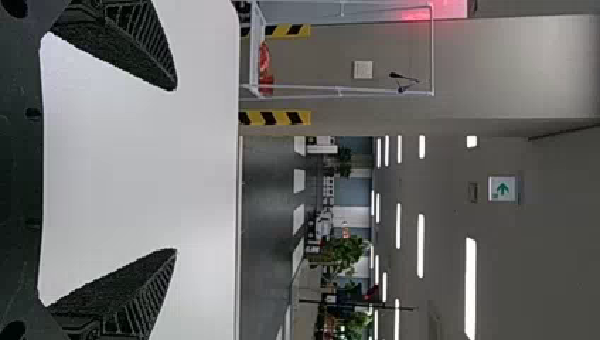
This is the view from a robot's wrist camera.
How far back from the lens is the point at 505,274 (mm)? 3069 mm
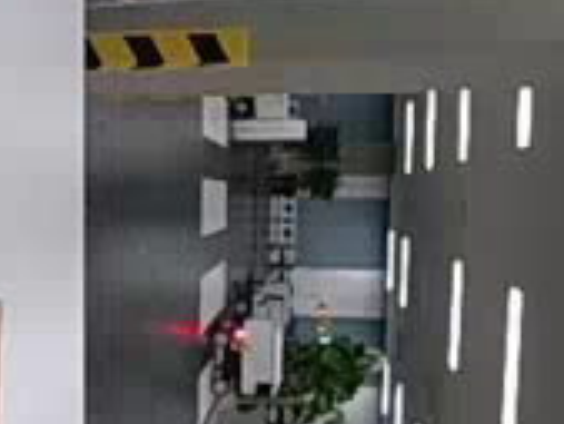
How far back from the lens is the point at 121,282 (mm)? 3859 mm
